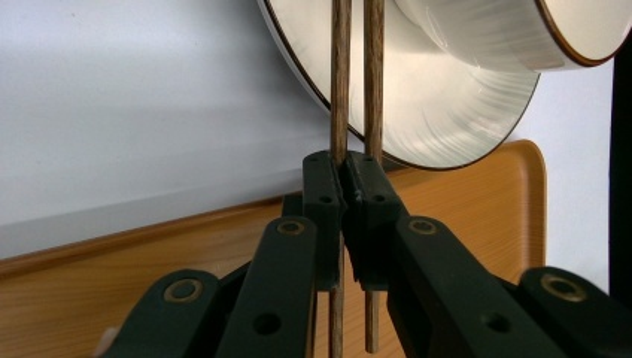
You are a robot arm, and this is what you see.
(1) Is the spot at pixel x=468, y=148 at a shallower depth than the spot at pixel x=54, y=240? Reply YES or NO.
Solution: NO
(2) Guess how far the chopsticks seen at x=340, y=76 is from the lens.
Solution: 9.1 cm
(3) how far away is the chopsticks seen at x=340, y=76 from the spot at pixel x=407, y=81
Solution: 7.0 cm
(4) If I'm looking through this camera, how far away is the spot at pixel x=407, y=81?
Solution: 15.0 cm
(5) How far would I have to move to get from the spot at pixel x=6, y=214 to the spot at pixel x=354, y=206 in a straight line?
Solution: 8.9 cm
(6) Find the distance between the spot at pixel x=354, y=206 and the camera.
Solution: 8.2 cm
